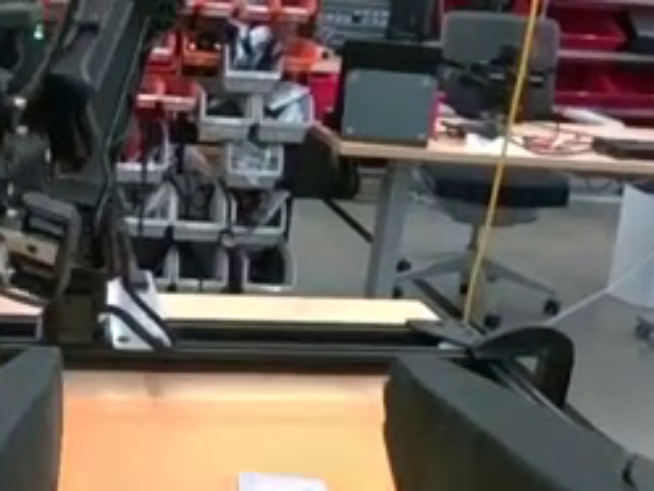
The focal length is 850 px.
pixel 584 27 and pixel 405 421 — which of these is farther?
pixel 584 27

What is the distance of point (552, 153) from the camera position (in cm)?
250.1

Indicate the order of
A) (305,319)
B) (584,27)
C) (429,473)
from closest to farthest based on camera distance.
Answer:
1. (429,473)
2. (305,319)
3. (584,27)

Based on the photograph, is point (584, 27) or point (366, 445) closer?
point (366, 445)

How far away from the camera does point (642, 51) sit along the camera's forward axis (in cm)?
500.7

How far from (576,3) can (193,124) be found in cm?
328.2

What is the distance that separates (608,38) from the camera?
503.3 centimetres

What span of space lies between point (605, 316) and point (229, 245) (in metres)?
1.758

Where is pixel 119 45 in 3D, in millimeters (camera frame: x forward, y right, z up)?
(640, -160, 155)

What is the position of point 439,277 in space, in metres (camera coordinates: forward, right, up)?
(3.423, 0.405, -0.119)

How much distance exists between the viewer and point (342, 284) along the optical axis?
3276 millimetres

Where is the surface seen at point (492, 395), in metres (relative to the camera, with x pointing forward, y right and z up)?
(0.095, 0.016, -0.016)

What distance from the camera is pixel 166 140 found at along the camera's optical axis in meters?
2.298

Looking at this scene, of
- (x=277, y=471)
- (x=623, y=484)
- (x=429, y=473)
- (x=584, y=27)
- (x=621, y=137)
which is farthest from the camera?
(x=584, y=27)

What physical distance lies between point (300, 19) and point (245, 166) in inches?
16.28

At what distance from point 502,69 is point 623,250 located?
1139 millimetres

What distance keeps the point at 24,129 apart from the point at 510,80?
8.083ft

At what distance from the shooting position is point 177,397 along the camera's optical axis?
2.193 ft

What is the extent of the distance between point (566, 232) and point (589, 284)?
70.6 centimetres

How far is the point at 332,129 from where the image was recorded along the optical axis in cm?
238.9

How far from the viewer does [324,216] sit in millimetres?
4130

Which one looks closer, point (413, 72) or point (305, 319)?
point (305, 319)

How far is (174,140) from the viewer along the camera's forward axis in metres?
2.319
